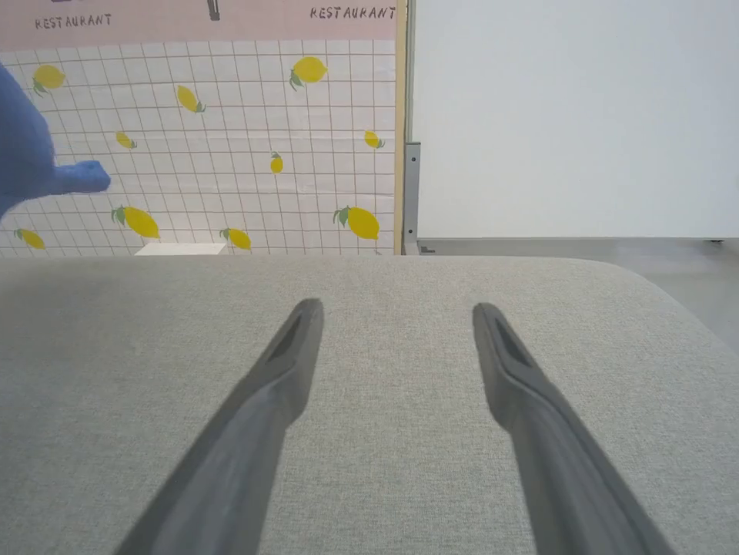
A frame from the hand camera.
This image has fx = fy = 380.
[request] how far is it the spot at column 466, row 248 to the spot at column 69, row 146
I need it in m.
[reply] About 1.096 m.
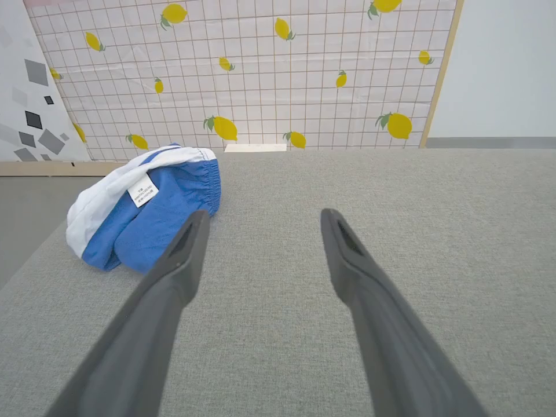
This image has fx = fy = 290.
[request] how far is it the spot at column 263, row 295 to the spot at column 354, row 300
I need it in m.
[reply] About 0.190 m.
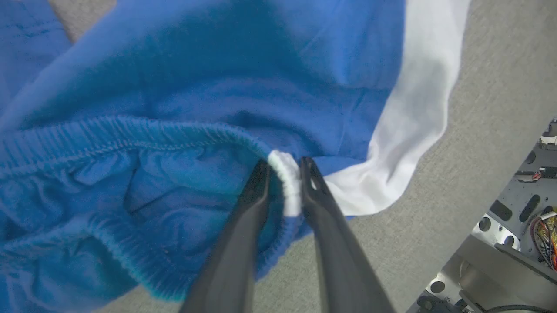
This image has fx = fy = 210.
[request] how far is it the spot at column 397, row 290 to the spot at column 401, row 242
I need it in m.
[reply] About 0.044 m.
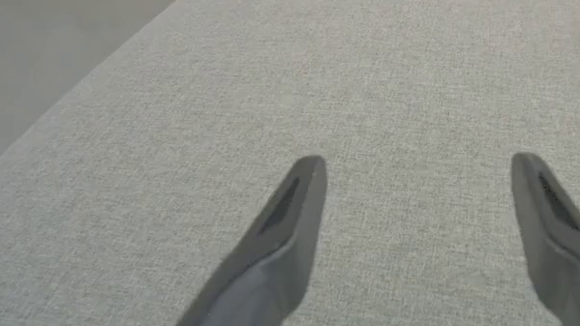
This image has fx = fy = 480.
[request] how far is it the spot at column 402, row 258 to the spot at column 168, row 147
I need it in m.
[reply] About 0.152 m.
